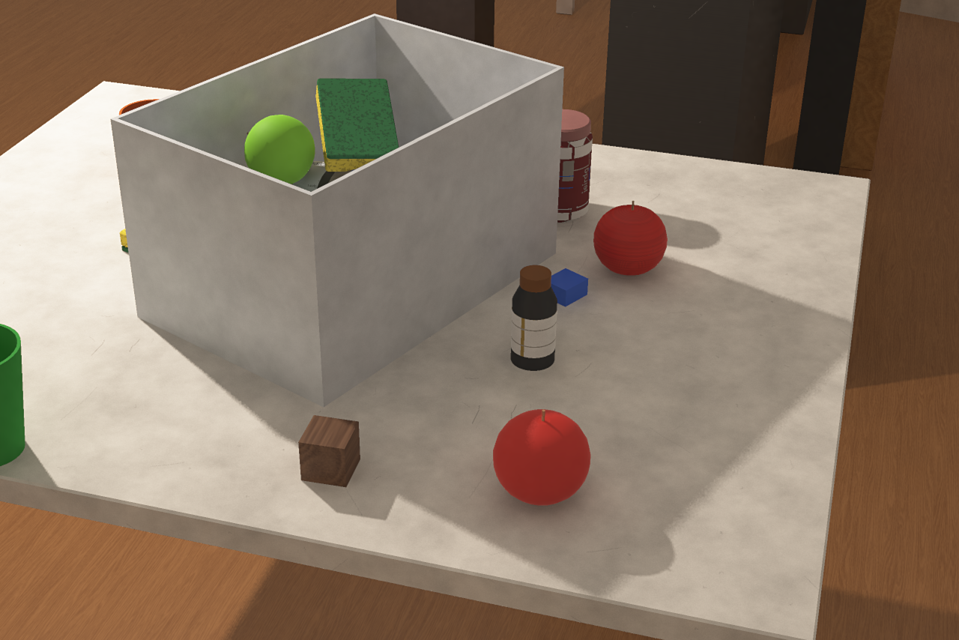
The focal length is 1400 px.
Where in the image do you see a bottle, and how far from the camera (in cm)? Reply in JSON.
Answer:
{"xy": [533, 320], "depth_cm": 133.7}

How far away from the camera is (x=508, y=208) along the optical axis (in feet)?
4.784

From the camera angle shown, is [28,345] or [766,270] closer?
[28,345]

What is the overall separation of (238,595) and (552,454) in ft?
3.868

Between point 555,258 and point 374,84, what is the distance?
280mm

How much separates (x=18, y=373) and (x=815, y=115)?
2.598 meters

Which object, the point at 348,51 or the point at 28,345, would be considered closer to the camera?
the point at 28,345

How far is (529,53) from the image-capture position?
165.54 inches

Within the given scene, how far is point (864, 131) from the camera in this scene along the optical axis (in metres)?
3.482

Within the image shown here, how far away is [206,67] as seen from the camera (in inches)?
160.64

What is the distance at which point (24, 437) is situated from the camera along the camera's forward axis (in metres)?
1.249

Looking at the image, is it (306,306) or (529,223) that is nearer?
(306,306)

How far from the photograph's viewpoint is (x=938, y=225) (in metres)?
3.282

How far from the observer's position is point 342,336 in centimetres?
129.9

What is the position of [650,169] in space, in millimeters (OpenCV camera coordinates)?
(214, -188, 1758)

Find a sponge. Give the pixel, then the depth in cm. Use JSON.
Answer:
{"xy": [354, 121], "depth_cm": 142.3}

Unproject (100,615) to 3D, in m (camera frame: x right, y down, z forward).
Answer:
(-0.582, 0.453, 2.153)

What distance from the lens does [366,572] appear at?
115.1 centimetres

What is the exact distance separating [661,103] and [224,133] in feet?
3.534
